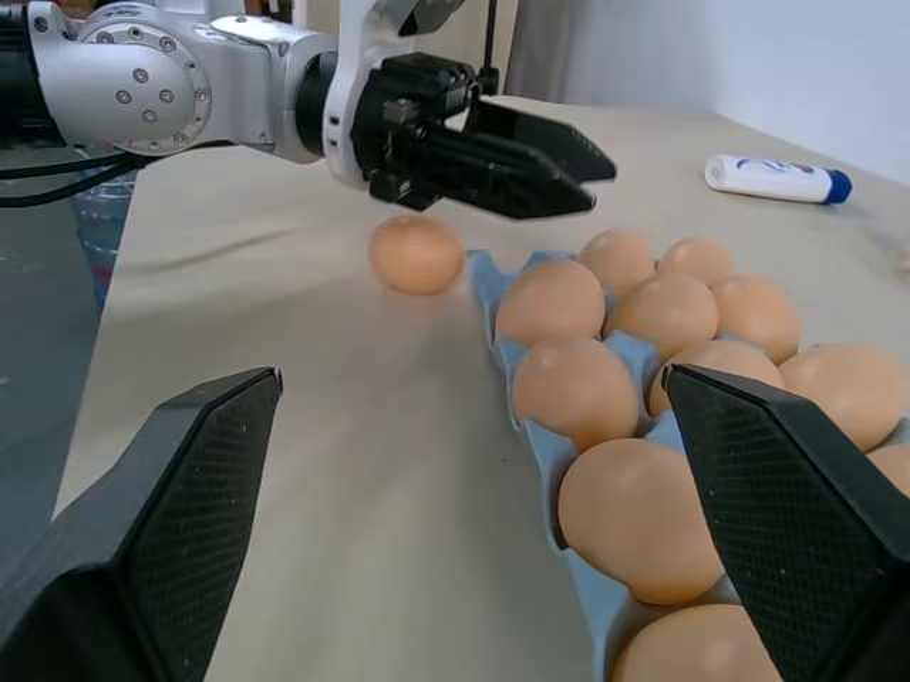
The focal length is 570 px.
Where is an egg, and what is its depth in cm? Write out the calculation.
Location: (415, 255)
Edges: (368, 255), (462, 255)
Span in pixels = 462 - 368 = 94 px
Real span: about 5.0 cm
Distance from the camera = focal length * real span / span in pixels = 570 * 5.0 / 94 = 30.3 cm
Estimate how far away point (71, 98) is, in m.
0.229
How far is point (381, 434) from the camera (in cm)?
21.9
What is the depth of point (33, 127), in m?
0.233
